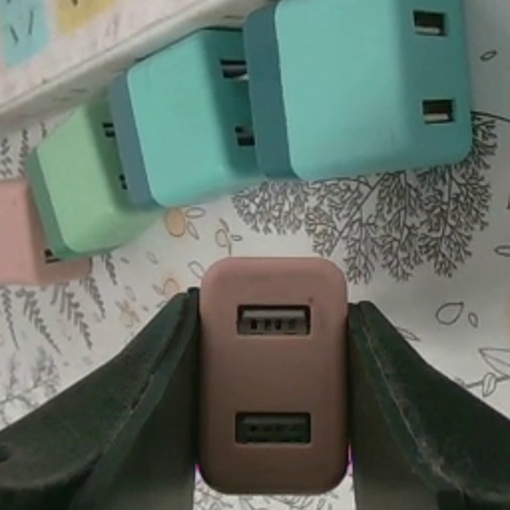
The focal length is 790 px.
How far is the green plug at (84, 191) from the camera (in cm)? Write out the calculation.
Real size ≈ 4.2 cm
Endpoints: (57, 129), (109, 248)
Size in pixels = √((109 − 57)² + (248 − 129)²) = 130 px
Depth = focal length × real size ÷ size in pixels = 790 × 4.2 ÷ 130 = 25.5 cm
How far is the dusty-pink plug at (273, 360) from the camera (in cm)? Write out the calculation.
Real size ≈ 4.0 cm
Endpoints: (273, 257), (273, 493)
Size in pixels = 493 − 257 = 236 px
Depth = focal length × real size ÷ size in pixels = 790 × 4.0 ÷ 236 = 13.4 cm
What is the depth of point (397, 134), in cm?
15.5
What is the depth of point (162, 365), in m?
0.108
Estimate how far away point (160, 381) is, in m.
0.102
